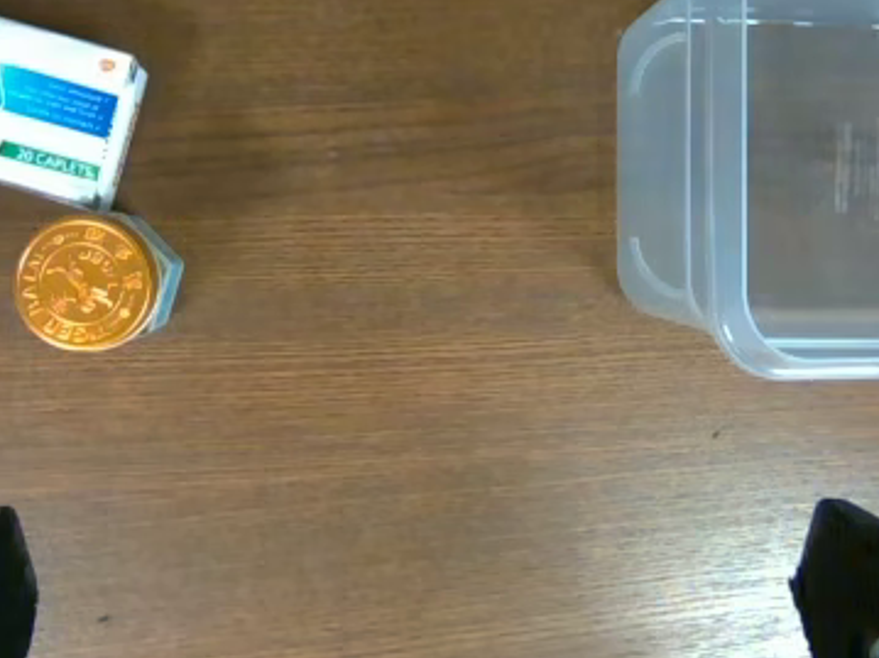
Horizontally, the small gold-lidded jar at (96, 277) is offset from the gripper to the left.
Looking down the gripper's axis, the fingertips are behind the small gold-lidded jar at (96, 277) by 5.1in.
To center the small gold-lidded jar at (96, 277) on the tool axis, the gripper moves 3.6in to the left and 1.2in down.
